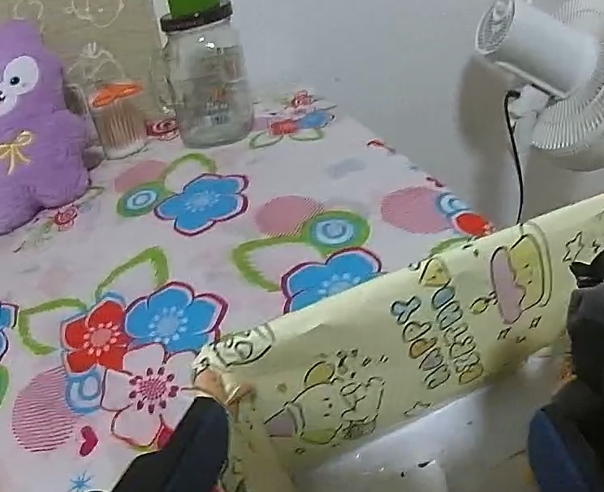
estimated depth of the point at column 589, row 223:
0.191 m
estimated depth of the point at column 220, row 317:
0.308 m
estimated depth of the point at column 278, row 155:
0.468 m
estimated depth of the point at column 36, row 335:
0.322 m
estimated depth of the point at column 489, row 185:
0.902 m
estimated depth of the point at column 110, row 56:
0.540 m
